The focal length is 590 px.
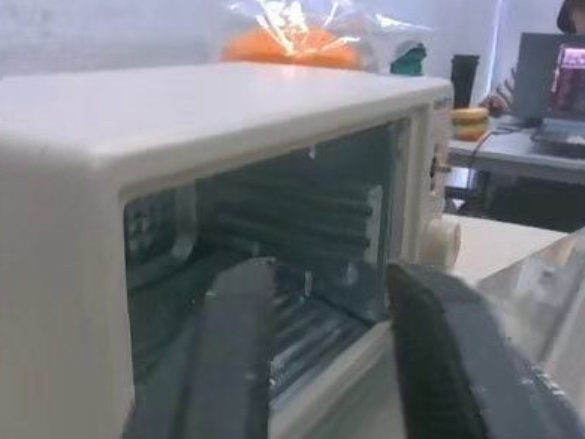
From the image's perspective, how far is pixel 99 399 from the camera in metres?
0.172

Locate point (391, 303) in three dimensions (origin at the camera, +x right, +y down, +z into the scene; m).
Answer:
(0.016, 0.013, 0.093)

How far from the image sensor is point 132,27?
69.0cm

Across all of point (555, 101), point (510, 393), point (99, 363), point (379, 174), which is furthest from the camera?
point (555, 101)

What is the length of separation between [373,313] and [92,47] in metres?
0.458

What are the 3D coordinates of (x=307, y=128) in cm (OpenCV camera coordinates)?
(0.6, -3.7, 24.5)

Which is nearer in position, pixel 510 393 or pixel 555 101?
pixel 510 393

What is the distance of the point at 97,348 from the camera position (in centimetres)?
16.8

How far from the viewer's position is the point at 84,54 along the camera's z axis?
0.647 meters

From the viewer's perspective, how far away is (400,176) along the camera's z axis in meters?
0.359

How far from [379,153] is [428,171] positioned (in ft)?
0.108

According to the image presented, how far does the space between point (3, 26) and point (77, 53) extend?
8.6cm

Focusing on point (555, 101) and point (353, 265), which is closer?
point (353, 265)

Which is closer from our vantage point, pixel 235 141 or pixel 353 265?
pixel 235 141

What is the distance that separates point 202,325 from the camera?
2.91 inches

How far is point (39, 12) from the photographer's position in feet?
1.957

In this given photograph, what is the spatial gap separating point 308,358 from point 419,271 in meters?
0.254

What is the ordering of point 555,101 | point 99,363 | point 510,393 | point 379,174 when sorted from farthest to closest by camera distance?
point 555,101 → point 379,174 → point 99,363 → point 510,393

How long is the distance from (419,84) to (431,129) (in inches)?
1.09

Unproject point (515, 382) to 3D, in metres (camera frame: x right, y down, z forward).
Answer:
(0.024, 0.018, 0.064)

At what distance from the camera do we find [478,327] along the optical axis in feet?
0.237

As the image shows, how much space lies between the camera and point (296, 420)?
27.7 centimetres
